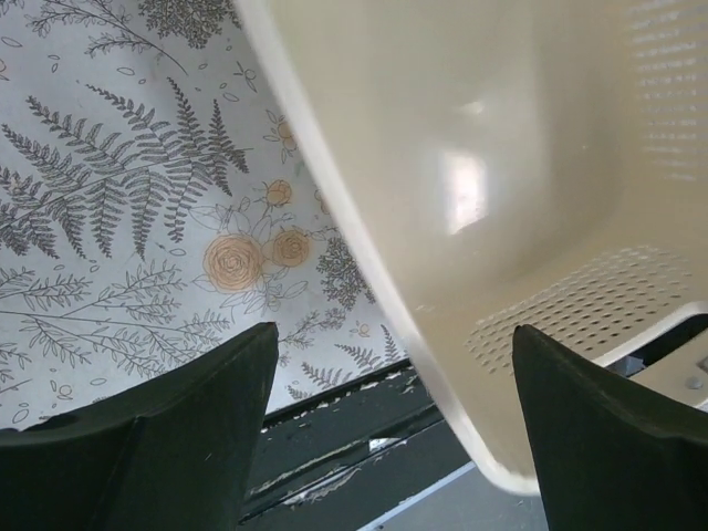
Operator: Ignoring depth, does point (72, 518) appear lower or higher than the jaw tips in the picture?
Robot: In the picture, point (72, 518) appears lower than the jaw tips.
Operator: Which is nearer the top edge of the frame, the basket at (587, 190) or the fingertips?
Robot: The basket at (587, 190) is nearer the top of the frame than the fingertips.
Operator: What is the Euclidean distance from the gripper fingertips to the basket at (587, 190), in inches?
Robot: 11.8 in.
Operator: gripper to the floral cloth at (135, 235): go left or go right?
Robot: Looks like left.
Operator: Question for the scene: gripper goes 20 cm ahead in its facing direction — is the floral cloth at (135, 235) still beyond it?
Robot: No
